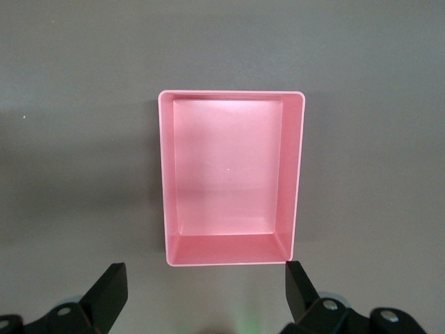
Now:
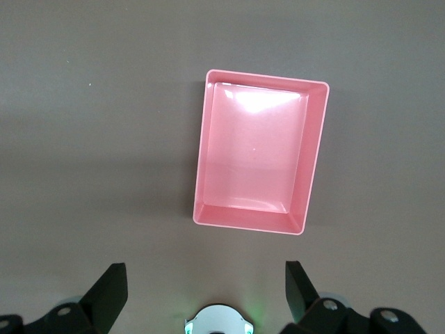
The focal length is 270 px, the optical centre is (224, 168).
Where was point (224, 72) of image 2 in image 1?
[181, 91]
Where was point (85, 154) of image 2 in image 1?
[34, 198]
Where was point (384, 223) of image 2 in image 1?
[377, 229]
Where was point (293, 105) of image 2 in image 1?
[266, 115]
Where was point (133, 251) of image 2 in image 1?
hidden
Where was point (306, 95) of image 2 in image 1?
[280, 103]
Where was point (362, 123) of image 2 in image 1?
[345, 127]
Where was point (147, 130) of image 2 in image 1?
[101, 162]
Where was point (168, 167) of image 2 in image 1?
[133, 200]
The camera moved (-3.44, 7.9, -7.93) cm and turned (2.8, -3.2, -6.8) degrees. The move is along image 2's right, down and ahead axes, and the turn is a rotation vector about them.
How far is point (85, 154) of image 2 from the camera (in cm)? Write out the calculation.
Match in image 1: (34, 198)
Lens distortion: small
Without the rotation = (34, 198) rotated by (-2.8, 3.2, 6.8) degrees = (52, 189)
Disparity in y = 189 - 154 = 35 px
Pixels from centre = 189 - 168 = 21 px
Depth = (focal length * move down - pixels from centre * move ahead) / disparity = (270 * 7.9 - 21 * (-7.93)) / 35 = (2133 - (-166.53)) / 35 = 2299.53 / 35 = 65.7 cm
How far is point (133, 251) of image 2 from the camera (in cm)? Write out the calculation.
Match in image 1: hidden, so can't triangulate
Depth by eye ≈ 71.0 cm
